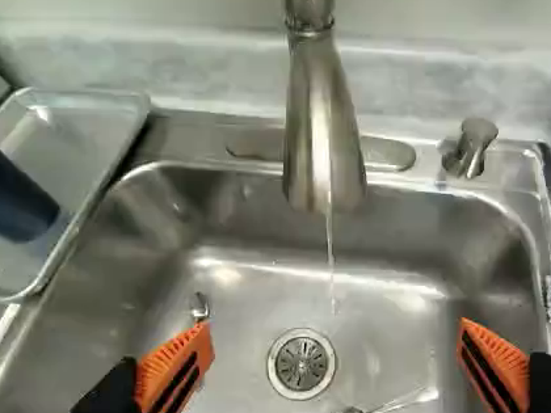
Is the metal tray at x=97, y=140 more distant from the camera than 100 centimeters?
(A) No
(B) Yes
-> (A) No
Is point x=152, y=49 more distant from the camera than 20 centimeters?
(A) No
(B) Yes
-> (B) Yes
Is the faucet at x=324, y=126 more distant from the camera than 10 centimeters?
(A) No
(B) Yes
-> (B) Yes
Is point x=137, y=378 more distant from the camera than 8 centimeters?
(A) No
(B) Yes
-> (B) Yes
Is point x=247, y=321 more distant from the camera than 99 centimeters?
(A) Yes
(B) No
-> (B) No
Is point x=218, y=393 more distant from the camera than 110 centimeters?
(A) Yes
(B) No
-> (B) No
